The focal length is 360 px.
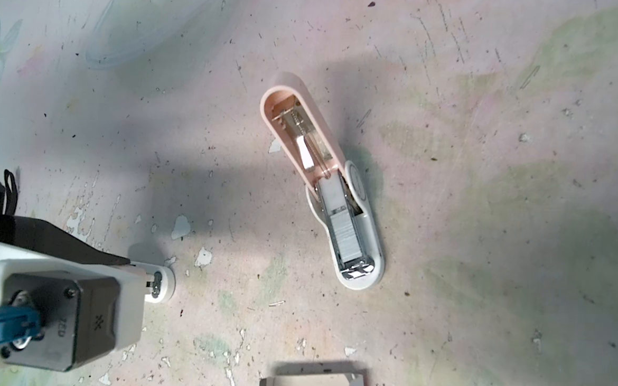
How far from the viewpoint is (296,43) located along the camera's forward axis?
0.879ft

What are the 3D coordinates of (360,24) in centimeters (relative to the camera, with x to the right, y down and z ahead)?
(3.3, -9.8, 24.6)

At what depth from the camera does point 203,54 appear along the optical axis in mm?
314

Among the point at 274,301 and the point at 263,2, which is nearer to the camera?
the point at 274,301

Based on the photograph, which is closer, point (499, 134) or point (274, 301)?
point (499, 134)

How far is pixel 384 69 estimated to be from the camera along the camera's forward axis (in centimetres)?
22.9

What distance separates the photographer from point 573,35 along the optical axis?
0.611 ft

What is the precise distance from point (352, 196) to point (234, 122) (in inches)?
4.85

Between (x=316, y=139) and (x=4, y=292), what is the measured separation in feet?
0.478

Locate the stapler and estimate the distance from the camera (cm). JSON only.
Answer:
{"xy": [325, 191], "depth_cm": 20.7}

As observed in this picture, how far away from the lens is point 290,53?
0.268 m

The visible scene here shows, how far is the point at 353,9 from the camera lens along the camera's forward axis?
0.252 m

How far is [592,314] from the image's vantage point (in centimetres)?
15.2

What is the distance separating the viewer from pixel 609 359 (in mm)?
145

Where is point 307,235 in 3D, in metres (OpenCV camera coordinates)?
(-0.001, 0.026, 0.225)

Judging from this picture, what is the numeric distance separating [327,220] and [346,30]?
0.404 feet

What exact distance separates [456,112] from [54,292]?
20.0 centimetres

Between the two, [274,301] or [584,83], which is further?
[274,301]
